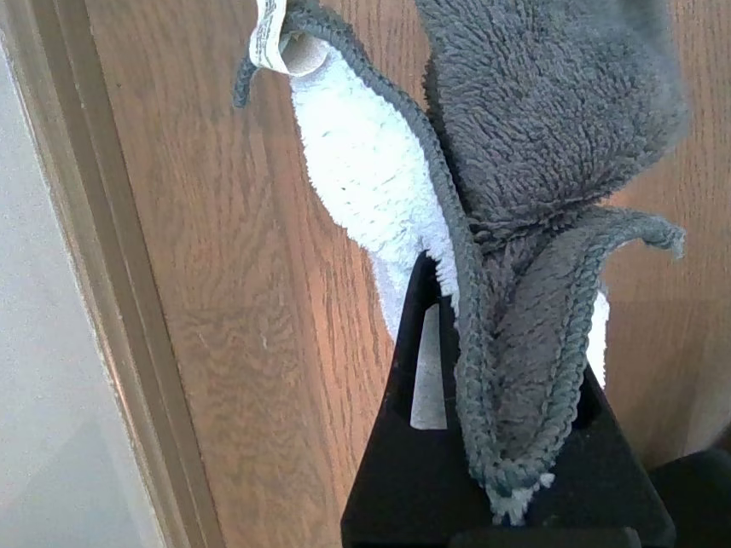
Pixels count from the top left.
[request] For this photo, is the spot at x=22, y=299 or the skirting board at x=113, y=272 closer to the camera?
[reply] spot at x=22, y=299
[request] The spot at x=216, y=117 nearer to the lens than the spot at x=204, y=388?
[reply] Yep
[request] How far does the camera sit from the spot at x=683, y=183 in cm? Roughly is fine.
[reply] 42
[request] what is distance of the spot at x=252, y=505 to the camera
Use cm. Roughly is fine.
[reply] 62
